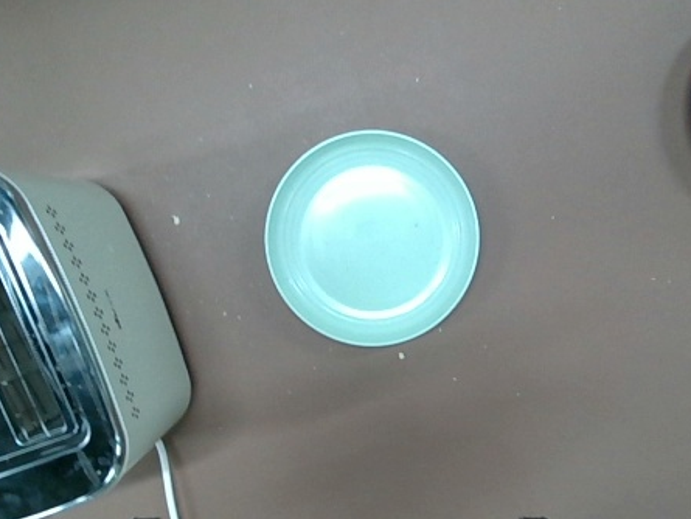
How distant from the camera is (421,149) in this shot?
1.826 feet

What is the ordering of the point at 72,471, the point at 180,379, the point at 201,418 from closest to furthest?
the point at 72,471 → the point at 180,379 → the point at 201,418

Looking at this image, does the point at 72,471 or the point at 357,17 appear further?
the point at 357,17

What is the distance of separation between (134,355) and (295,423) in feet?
0.617

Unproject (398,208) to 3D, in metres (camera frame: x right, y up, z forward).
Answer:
(0.051, 0.047, 0.573)

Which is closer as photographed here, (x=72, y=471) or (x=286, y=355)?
(x=72, y=471)

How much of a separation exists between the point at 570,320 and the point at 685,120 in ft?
0.723

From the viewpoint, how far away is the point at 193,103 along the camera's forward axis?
1.917 ft

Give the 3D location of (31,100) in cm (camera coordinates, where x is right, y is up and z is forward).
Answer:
(-29.3, 14.8, 59.0)

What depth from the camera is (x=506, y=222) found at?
22.79 inches

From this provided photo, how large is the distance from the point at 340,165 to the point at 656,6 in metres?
0.331

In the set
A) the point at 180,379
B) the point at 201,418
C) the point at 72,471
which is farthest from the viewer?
the point at 201,418

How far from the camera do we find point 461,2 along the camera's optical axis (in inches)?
22.40

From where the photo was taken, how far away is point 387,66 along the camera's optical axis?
57.5cm

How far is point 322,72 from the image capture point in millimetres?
578

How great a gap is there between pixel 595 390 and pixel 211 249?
1.331ft

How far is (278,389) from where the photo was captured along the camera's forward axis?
598mm

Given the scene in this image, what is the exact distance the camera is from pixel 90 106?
58.8 centimetres

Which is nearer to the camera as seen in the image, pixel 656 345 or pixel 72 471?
pixel 72 471

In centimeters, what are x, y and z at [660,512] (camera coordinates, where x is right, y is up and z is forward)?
(32.9, -26.3, 58.8)

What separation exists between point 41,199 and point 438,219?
0.330 metres

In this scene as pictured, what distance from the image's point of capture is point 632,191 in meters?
0.572

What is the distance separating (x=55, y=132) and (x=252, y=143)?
18.6 centimetres
